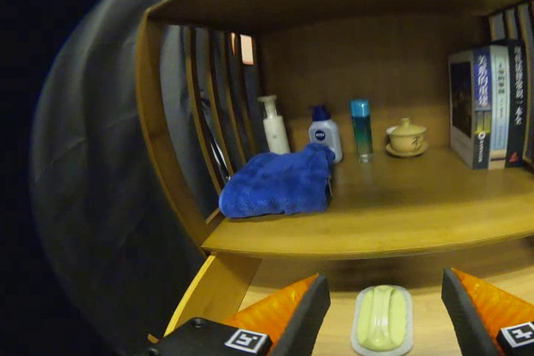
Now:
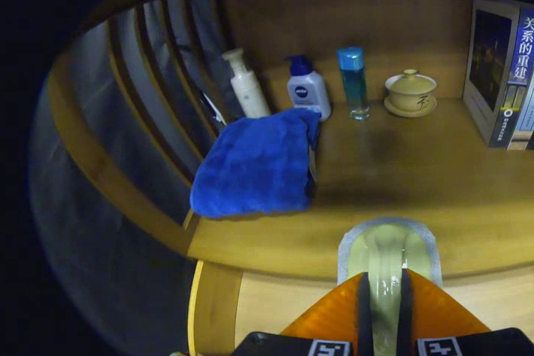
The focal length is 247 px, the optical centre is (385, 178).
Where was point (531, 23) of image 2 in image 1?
[483, 60]
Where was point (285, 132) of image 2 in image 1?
[310, 153]
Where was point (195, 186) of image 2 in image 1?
[228, 187]
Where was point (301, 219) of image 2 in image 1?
[318, 218]
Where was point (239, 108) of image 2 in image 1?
[267, 145]
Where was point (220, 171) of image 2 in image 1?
[252, 177]
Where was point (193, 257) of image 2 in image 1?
[207, 249]
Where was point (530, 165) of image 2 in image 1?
[510, 176]
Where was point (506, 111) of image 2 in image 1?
[480, 134]
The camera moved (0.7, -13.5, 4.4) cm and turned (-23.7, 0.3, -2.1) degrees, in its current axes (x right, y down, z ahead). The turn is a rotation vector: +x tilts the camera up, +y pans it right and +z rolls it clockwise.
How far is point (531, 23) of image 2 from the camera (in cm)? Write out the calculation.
Match in image 1: (483, 60)
Lens distortion: too large to triangulate
Depth ≈ 18.2 cm
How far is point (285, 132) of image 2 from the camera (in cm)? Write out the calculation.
Match in image 1: (310, 153)
Lens distortion: too large to triangulate
Depth ≈ 28.8 cm
